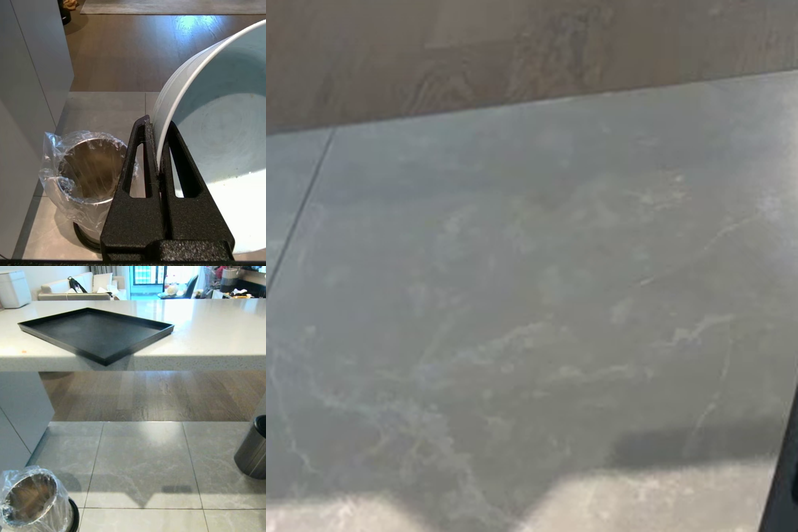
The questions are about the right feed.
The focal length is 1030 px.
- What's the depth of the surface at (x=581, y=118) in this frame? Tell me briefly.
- Close to 1.242 meters.
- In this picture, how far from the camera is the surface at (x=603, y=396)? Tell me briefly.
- Somewhere near 0.965 meters.
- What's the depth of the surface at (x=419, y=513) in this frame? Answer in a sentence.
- The camera is 0.952 meters from the surface at (x=419, y=513).
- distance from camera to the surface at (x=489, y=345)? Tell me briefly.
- About 1.055 meters from the camera.
